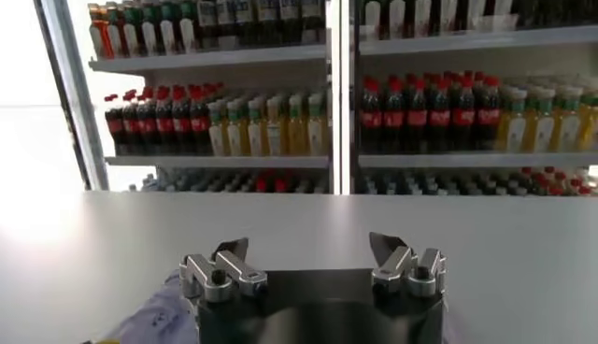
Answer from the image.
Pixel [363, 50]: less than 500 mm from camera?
No
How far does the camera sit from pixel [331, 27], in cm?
84.6
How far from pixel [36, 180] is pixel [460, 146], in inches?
102.9
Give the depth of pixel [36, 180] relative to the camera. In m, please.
2.131
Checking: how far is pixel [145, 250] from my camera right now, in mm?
416
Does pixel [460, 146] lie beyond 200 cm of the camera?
No
